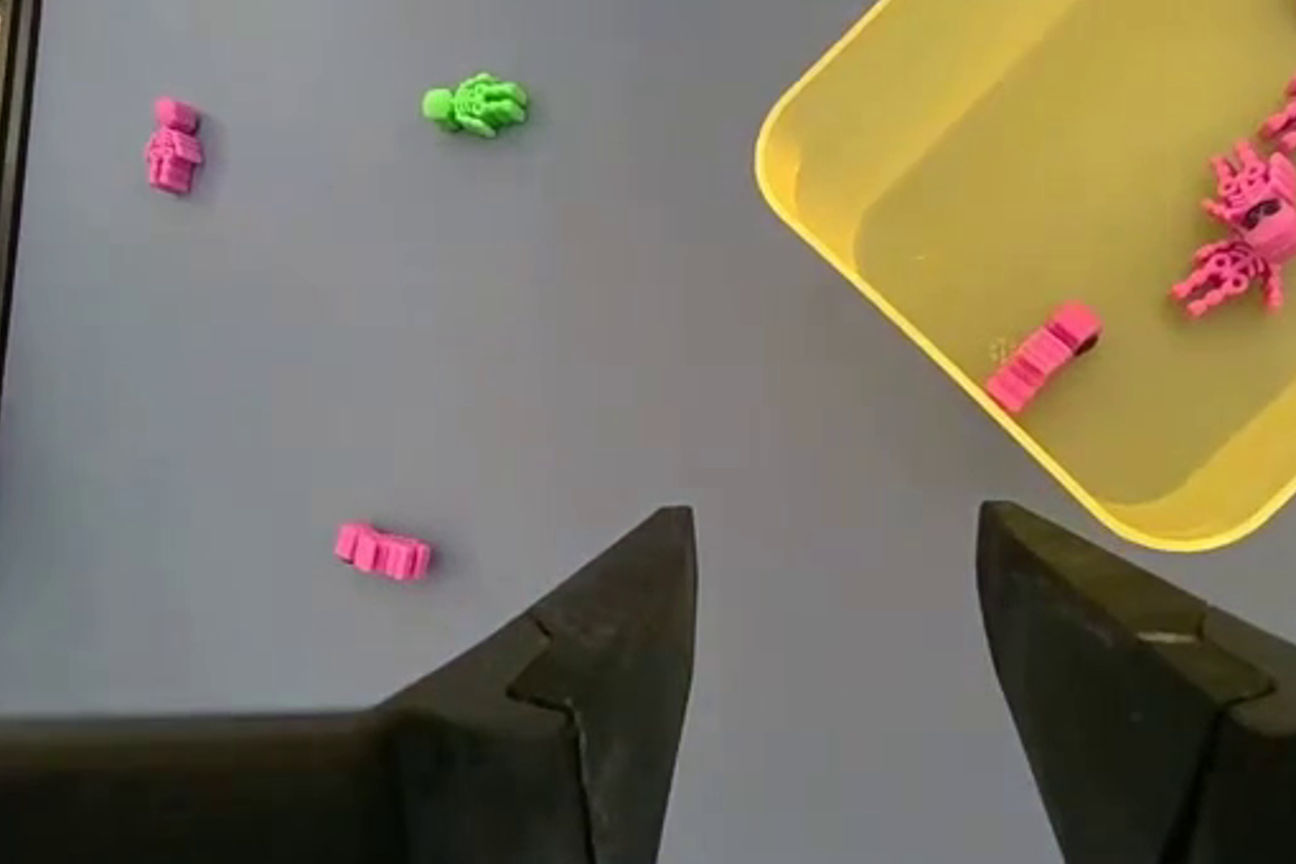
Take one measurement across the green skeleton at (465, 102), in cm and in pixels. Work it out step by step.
Actual size ≈ 3.5 cm
Opposite edges: (426, 97), (524, 111)
Size in pixels = √((524 − 426)² + (111 − 97)²) = 99 px
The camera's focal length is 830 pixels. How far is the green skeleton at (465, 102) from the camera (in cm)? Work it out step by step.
Distance = focal length × actual size / size in pixels = 830 × 3.5 / 99 = 29.3 cm
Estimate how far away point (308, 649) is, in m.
0.27
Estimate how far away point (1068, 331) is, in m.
0.21
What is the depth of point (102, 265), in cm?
32.8
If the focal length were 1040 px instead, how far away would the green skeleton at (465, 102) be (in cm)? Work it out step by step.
Distance = focal length × actual size / size in pixels = 1040 × 3.5 / 99 = 36.8 cm
